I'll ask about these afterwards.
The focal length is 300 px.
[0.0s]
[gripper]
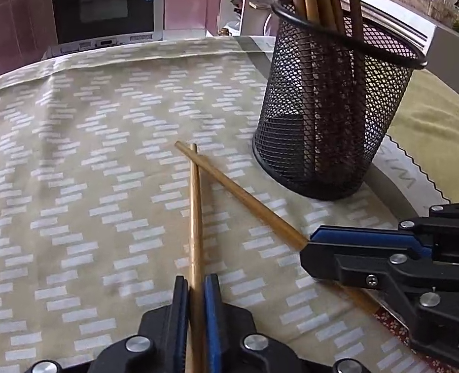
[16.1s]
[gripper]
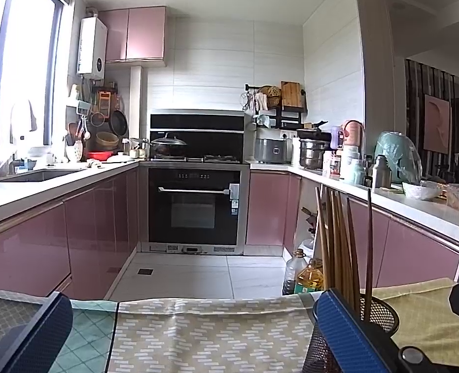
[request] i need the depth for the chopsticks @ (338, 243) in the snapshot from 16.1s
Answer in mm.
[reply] About 301mm.
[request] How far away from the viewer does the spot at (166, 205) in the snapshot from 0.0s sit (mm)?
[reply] Depth: 156mm.
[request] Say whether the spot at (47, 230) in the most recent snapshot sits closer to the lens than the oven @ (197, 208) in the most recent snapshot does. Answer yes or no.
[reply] Yes
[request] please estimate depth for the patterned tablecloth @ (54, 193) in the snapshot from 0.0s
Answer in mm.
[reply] I'd say 150mm.
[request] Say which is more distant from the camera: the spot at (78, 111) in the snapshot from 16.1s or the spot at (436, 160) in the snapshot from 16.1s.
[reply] Looks like the spot at (436, 160) in the snapshot from 16.1s.
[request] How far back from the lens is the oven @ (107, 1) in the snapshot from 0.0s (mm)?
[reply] The oven @ (107, 1) in the snapshot from 0.0s sits about 1753mm away.
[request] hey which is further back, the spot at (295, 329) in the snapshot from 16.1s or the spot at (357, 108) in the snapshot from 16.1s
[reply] The spot at (357, 108) in the snapshot from 16.1s is further away.
